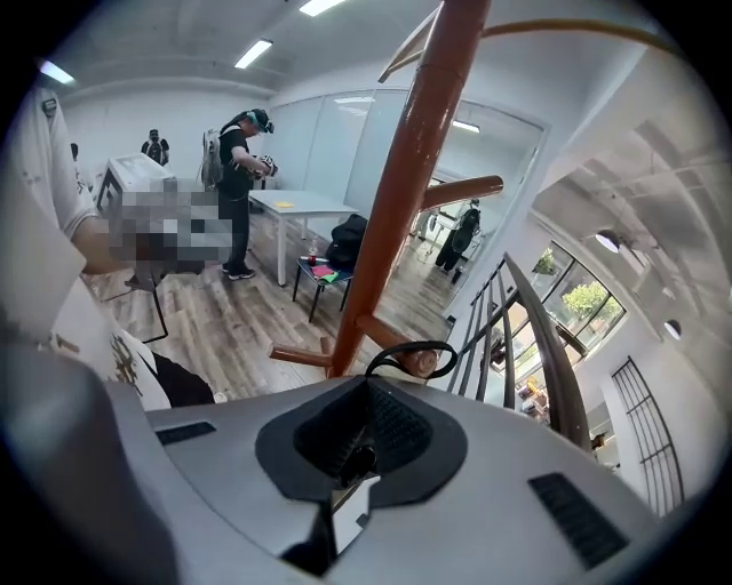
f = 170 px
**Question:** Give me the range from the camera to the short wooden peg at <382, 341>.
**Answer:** About 0.13 m

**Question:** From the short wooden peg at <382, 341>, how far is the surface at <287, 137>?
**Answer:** About 4.36 m

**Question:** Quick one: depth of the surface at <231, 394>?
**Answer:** About 0.81 m

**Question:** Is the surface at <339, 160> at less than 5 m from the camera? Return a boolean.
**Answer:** True

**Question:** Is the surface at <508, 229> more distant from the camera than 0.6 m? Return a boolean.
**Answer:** True

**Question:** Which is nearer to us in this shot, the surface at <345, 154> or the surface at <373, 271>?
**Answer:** The surface at <373, 271>

